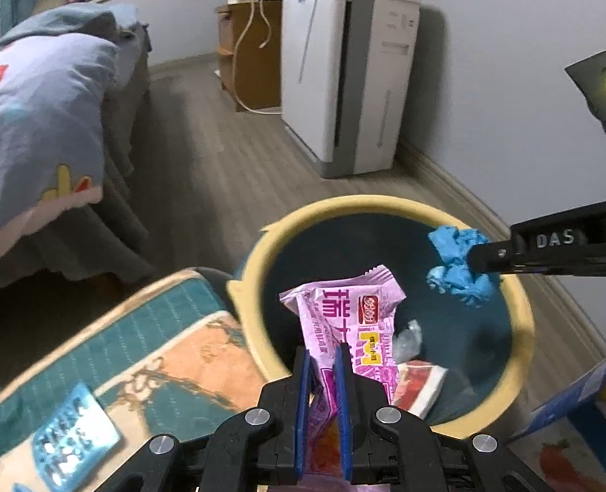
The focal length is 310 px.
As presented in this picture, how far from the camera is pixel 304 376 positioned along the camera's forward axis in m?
0.09

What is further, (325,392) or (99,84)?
(99,84)

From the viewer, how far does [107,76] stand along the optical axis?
0.32 meters

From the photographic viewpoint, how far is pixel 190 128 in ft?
3.78

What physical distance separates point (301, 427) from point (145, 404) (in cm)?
19.4

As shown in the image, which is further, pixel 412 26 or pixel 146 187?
pixel 146 187

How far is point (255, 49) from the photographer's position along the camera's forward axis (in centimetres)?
106.2

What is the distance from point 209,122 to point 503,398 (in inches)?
51.26

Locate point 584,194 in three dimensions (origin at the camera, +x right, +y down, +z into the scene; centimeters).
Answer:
(52.0, -11.7, 40.0)

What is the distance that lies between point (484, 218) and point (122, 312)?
748mm

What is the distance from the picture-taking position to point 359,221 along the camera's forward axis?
0.34 metres

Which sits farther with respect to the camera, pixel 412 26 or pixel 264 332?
pixel 412 26

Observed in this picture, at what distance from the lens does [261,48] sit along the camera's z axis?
3.483ft

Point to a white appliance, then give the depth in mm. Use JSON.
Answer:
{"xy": [355, 72], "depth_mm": 655}

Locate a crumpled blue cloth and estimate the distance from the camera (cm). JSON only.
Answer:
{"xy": [459, 267], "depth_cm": 19.9}

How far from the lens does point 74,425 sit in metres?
0.17

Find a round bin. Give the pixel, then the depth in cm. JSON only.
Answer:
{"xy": [525, 315], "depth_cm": 22.2}

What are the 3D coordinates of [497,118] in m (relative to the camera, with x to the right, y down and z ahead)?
(0.422, -0.299, 0.555)

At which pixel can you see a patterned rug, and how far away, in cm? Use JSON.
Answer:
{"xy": [137, 350], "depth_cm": 23.0}

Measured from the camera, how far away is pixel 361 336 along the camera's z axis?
0.14 m

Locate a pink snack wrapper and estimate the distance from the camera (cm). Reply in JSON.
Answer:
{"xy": [350, 310], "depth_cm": 14.6}

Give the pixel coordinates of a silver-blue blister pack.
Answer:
(73, 439)

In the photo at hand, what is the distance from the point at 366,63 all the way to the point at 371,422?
30.16 inches
